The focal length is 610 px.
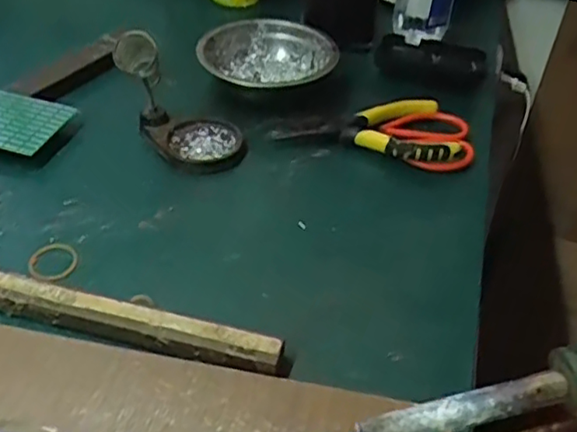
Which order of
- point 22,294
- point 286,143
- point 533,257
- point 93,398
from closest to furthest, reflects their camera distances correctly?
1. point 93,398
2. point 22,294
3. point 286,143
4. point 533,257

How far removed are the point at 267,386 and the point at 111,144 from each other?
0.862 feet

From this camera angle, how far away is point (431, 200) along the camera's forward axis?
44.6 cm

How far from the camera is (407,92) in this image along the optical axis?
57.7 cm

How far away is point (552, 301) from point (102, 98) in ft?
2.338

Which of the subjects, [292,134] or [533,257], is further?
[533,257]

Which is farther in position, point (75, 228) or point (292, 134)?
point (292, 134)

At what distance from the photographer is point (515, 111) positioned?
65.0 cm

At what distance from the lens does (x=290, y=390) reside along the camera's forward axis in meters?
0.331

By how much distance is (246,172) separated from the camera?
1.557 feet

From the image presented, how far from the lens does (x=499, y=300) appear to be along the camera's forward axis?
93.6 cm

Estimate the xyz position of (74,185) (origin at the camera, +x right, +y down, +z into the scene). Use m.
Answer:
(-0.163, -0.023, 0.460)

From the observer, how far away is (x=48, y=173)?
468 millimetres

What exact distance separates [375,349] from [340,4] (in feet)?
1.232

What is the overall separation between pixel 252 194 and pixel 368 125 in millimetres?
123

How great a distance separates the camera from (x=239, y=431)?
0.313m

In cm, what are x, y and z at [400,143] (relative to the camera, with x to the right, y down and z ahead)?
(8.8, -5.7, 47.7)

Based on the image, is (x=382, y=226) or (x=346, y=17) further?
(x=346, y=17)

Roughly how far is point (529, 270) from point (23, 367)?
73.1 cm

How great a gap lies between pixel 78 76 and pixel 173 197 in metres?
0.163

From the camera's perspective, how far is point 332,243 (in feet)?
1.393

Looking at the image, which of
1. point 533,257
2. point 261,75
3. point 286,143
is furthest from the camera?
point 533,257

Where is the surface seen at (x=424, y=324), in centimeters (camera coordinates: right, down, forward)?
(8.5, 6.8, 37.8)
